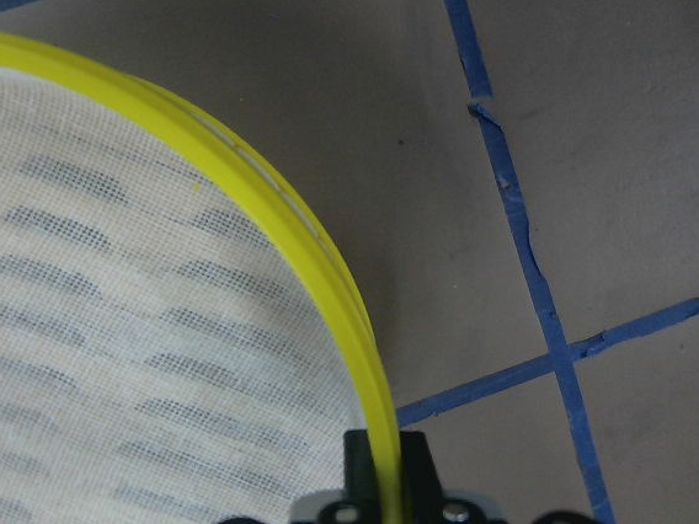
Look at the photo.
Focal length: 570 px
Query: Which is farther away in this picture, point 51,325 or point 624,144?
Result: Point 624,144
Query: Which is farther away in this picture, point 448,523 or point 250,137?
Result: Point 250,137
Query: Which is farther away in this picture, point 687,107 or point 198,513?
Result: Point 687,107
